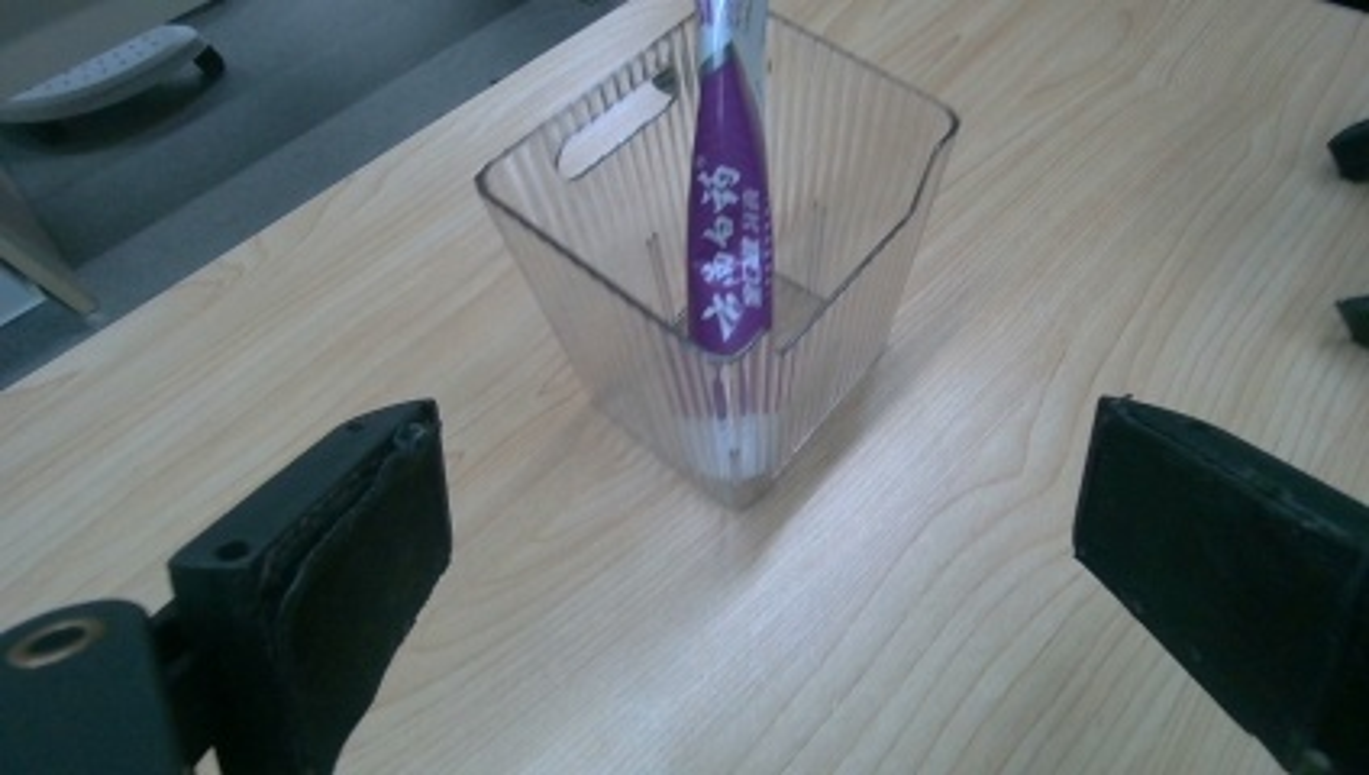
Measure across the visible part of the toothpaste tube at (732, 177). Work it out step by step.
Actual span: about 2.2 cm
Edge pixels: (692, 177), (766, 177)
Span in the image = 766 - 692 = 74 px
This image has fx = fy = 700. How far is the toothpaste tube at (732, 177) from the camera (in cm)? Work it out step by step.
Distance from the camera = focal length * actual span / span in the image = 700 * 2.2 / 74 = 20.8 cm
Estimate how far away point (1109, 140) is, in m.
0.335
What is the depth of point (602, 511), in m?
0.260
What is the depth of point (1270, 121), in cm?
33.2
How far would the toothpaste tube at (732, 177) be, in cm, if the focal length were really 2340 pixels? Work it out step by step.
Distance from the camera = focal length * actual span / span in the image = 2340 * 2.2 / 74 = 69.6 cm
